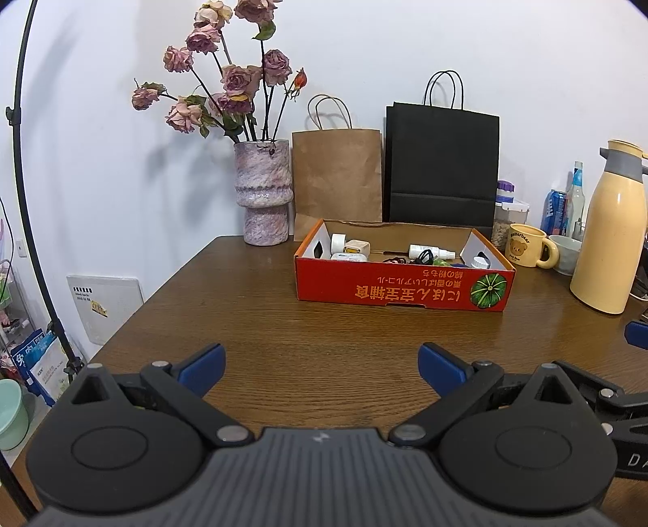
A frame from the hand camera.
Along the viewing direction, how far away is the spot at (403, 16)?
54.1cm
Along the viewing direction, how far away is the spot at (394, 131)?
57.9cm
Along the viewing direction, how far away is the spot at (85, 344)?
105.3cm
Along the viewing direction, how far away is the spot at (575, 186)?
63.0cm
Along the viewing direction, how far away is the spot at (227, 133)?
58.4cm
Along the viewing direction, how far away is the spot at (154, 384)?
7.6cm
